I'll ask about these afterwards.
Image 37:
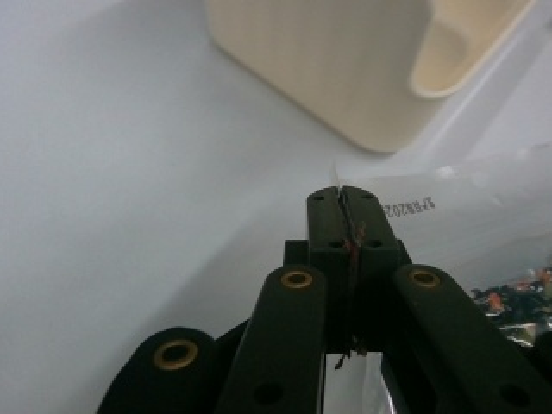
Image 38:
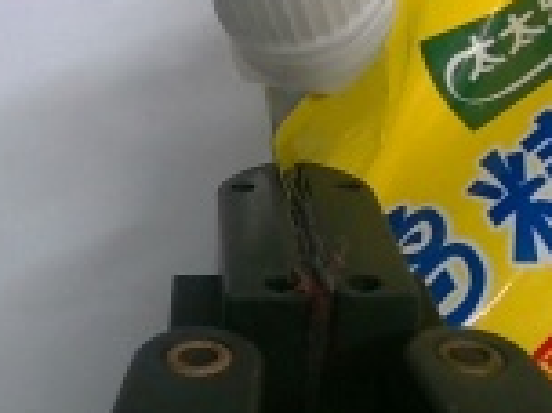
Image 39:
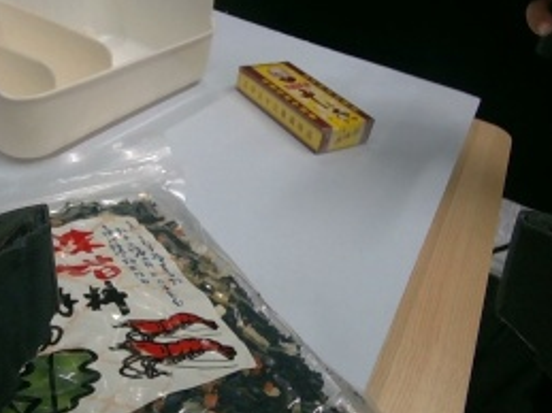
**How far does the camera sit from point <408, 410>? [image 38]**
7.3 cm

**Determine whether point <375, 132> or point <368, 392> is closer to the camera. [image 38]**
point <368, 392>

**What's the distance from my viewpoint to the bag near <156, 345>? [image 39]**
16.4 cm

